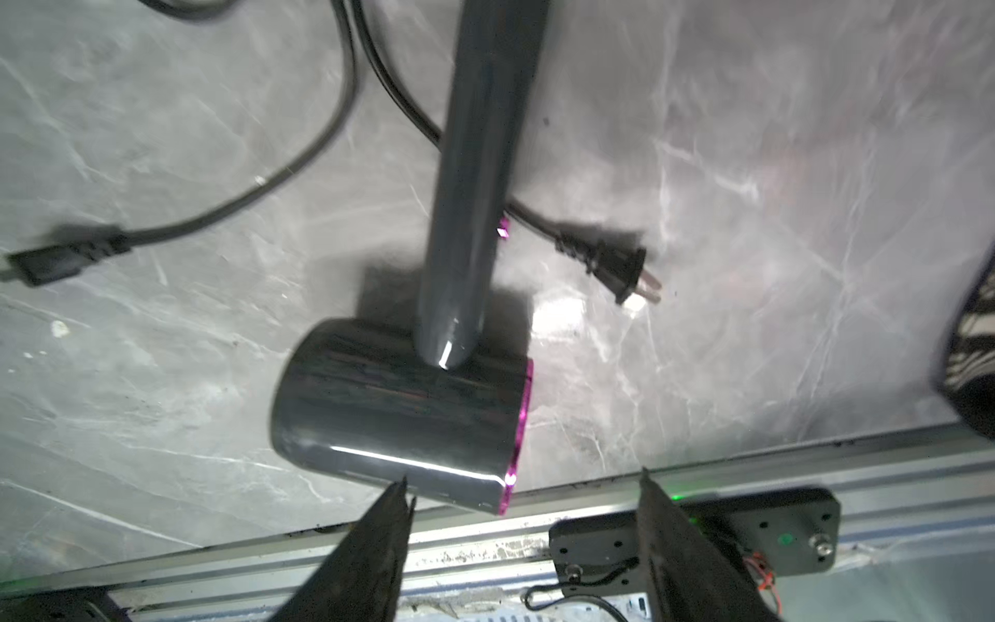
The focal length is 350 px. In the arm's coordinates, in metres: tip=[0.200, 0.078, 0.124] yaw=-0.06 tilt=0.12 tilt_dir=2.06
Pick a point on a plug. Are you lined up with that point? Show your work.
Plug: at (613, 264)
Spot straight below the gripper: (528, 318)
Error right in the image ≈ 0.043 m
Error up in the image ≈ 0.035 m
Image right, in the arm's axes = (cos(yaw), sin(yaw)) = (cos(-0.06), sin(-0.06)) = (0.998, -0.060)
Image up, in the arm's axes = (-sin(yaw), cos(yaw)) = (0.060, 0.998)
Move = error right × image right + error up × image up = 0.043 × (0.998, -0.060) + 0.035 × (0.060, 0.998) = (0.045, 0.032) m
Goal = tip + move = (0.200, 0.078) + (0.045, 0.032) = (0.245, 0.110) m
Distance to move = √(0.045² + 0.032²) = 0.055 m
Lined up (within 0.02 m)? 0.055 ≥ 0.02, so no
